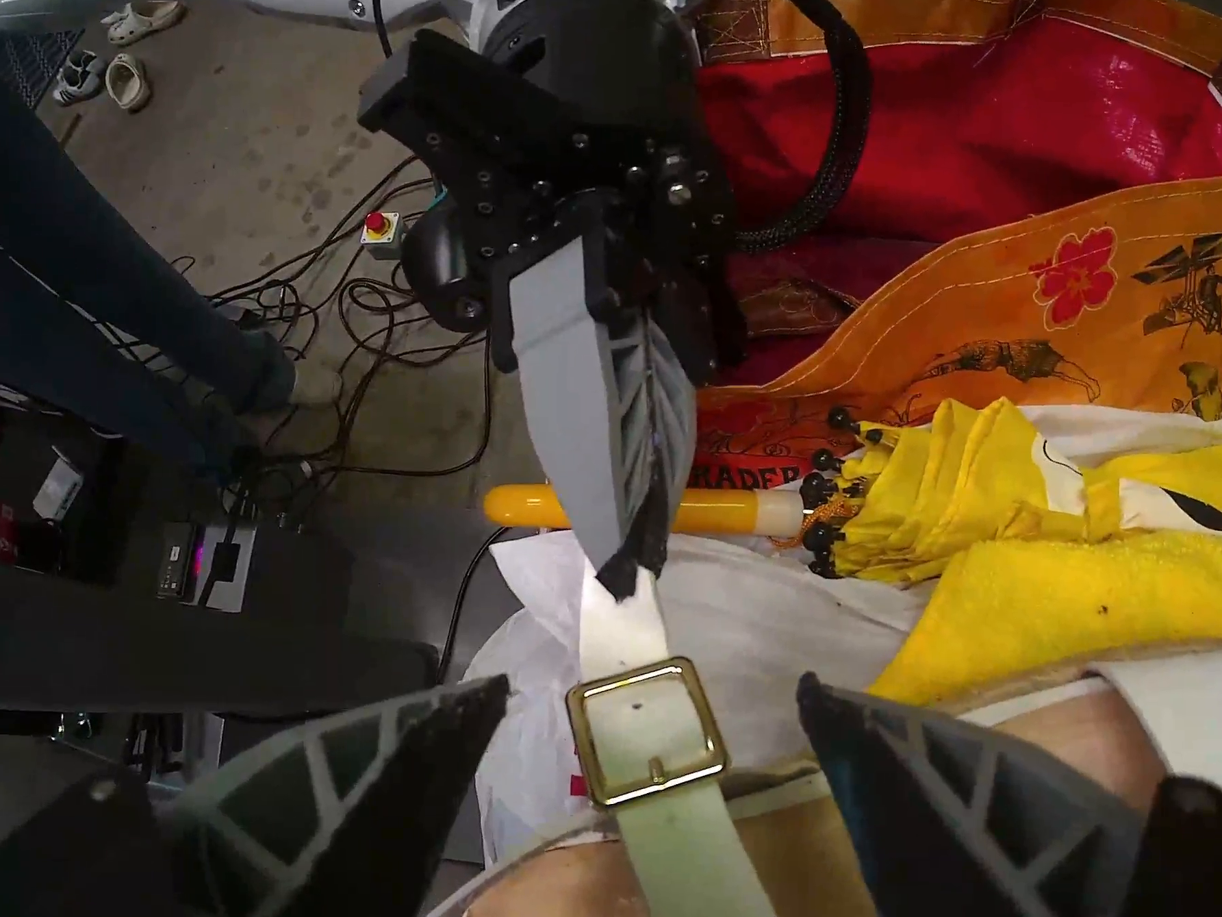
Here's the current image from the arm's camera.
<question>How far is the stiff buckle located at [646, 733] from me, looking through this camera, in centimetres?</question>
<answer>13.1</answer>
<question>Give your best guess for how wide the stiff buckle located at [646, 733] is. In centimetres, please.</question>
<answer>2.8</answer>
